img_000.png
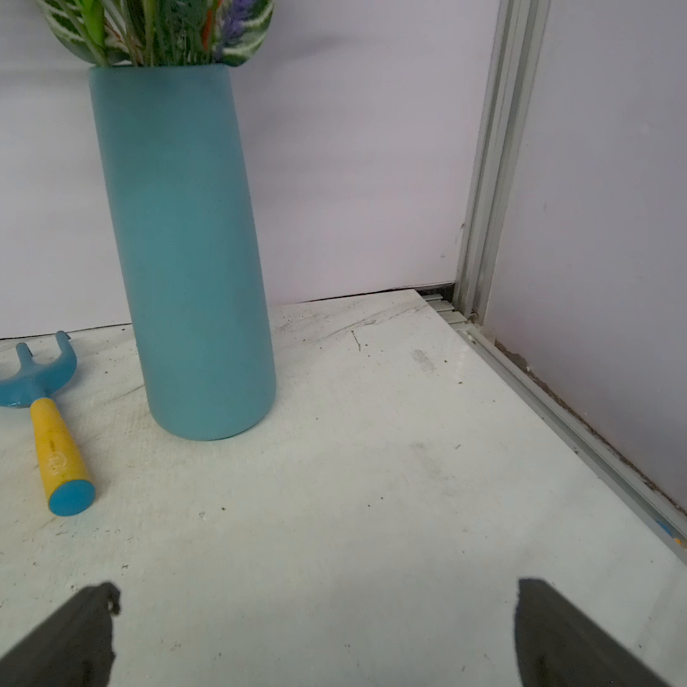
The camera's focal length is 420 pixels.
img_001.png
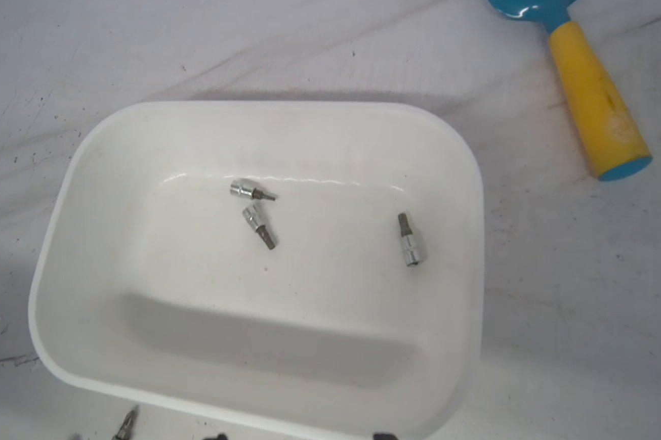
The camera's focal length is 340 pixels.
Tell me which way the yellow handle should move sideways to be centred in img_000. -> right
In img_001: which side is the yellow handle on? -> right
